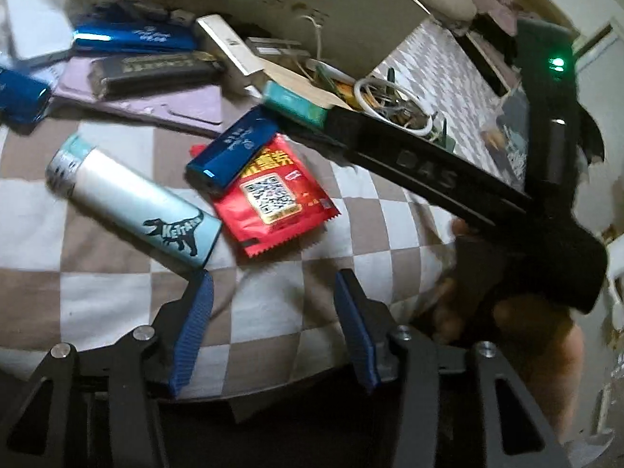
**Question:** I'm about to grab the blue lighter at (x=225, y=157). How wide is it? A rough figure will do.
**Answer:** 21 millimeters

**Question:** How far do you reckon the blue lighter at (x=225, y=157) is from the checkered bed cover at (x=76, y=276)? A rough figure will do.
**Answer:** 88 millimeters

**Question:** What's the camera depth reading for the blue lighter at (x=225, y=157)? A rough figure will do.
**Answer:** 142 millimeters

**Question:** Range to the dinosaur lighter at (x=81, y=175)? A rough figure will do.
**Answer:** 105 millimeters

**Question:** How far is the checkered bed cover from where the picture was taken? A rough figure will do.
**Answer:** 96 millimeters

